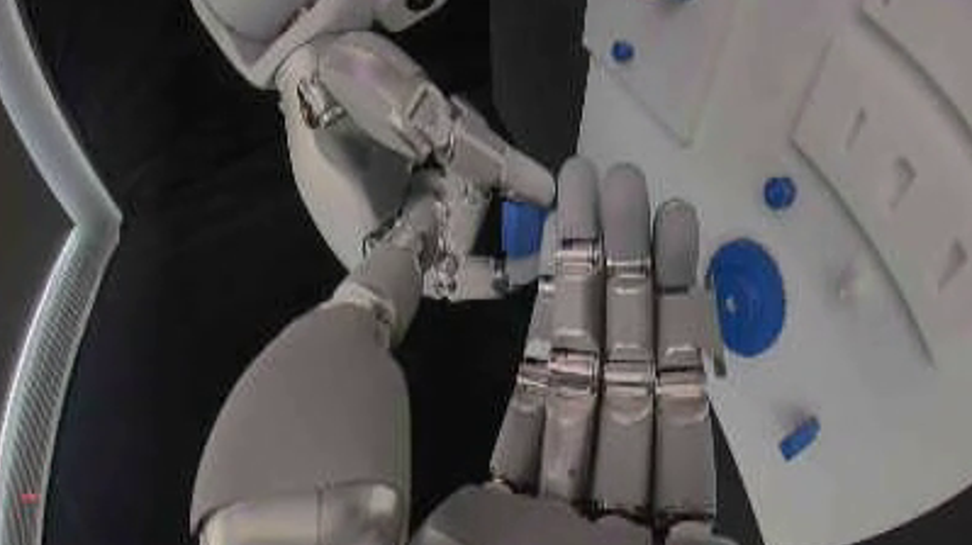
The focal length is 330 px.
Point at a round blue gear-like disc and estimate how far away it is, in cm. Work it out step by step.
Pixel: (744, 298)
Edges: (739, 238), (760, 353)
Span in pixels = √((760 − 739)² + (353 − 238)²) = 117 px
Real span ≈ 6.0 cm
Distance = focal length × real span ÷ span in pixels = 330 × 6.0 ÷ 117 = 16.9 cm
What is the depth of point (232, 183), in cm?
112.6
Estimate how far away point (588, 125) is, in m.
0.35
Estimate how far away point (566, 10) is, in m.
0.34
